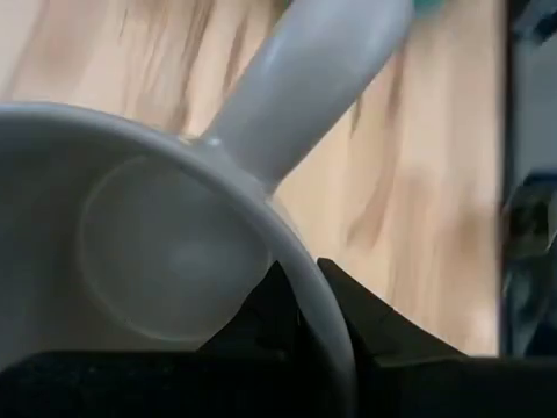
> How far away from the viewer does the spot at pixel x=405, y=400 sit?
0.045m
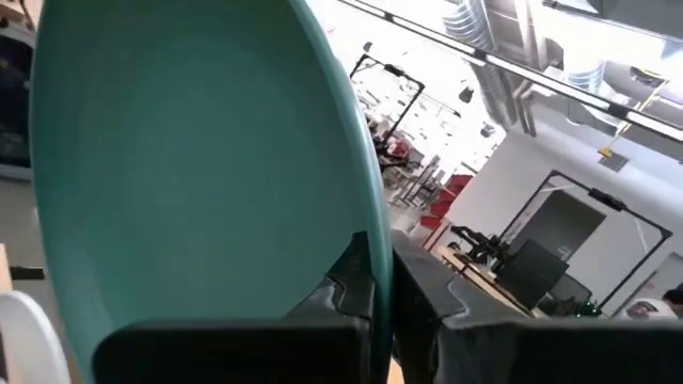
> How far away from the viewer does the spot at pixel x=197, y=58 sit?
0.135m
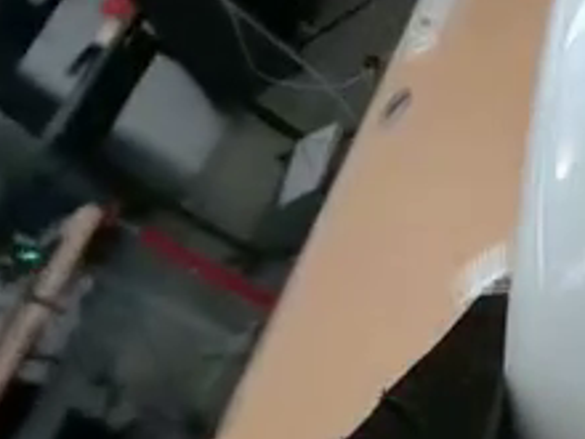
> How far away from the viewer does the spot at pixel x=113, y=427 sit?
3.401m
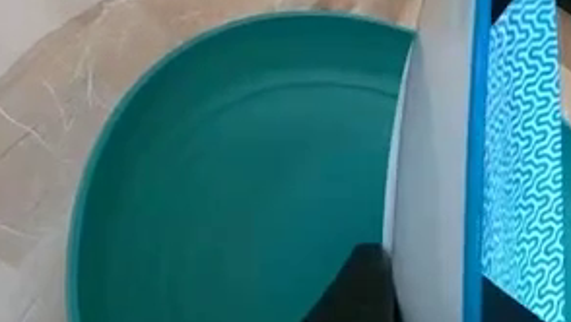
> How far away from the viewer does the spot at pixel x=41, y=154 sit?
0.223m
